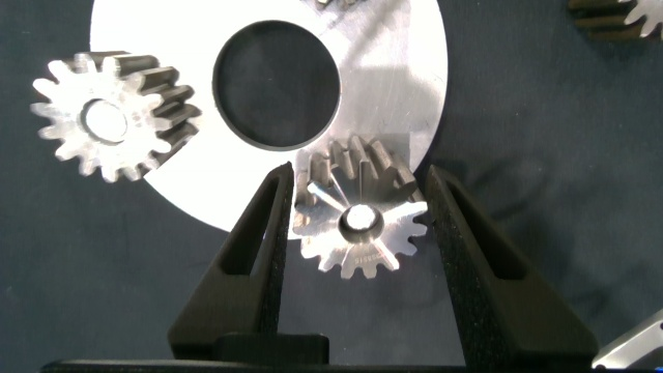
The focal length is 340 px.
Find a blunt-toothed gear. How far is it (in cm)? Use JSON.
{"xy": [118, 113], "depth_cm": 10.8}
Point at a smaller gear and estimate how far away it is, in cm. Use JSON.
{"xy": [617, 20], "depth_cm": 12.6}
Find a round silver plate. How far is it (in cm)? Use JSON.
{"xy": [383, 39], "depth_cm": 13.2}
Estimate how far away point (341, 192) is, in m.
0.112
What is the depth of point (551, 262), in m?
0.189
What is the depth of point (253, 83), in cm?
13.9
